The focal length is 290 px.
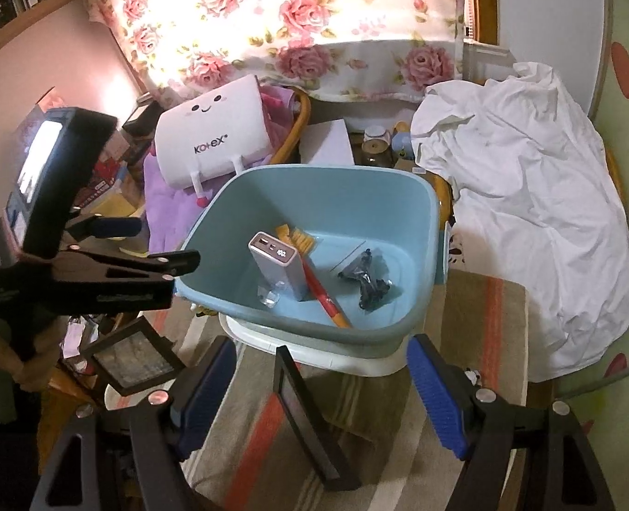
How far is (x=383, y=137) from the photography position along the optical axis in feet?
2.945

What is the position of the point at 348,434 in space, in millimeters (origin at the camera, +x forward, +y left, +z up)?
(335, -46, -246)

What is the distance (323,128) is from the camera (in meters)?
0.887

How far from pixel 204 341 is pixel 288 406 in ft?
0.666

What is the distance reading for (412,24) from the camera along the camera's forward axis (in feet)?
1.924

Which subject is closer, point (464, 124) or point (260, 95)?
point (464, 124)

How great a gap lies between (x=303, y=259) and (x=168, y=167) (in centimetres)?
56.1

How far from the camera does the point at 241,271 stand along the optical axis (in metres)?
0.511

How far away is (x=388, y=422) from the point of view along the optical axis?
332mm

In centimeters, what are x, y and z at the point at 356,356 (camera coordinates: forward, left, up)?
(38.5, -6.0, -14.4)

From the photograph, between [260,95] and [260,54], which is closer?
[260,95]

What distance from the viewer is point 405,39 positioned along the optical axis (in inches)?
25.05

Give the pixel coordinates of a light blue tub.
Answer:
(235, 200)

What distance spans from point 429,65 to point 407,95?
14.3 cm

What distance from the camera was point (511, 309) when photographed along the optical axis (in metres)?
0.369

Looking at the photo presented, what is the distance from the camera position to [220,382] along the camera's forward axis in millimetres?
96

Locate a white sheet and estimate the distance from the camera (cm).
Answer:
(531, 228), 50.3 cm

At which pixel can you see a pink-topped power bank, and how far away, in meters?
(280, 265), 0.367 meters

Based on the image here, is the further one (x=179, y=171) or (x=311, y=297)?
(x=179, y=171)

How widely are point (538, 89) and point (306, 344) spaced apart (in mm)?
830
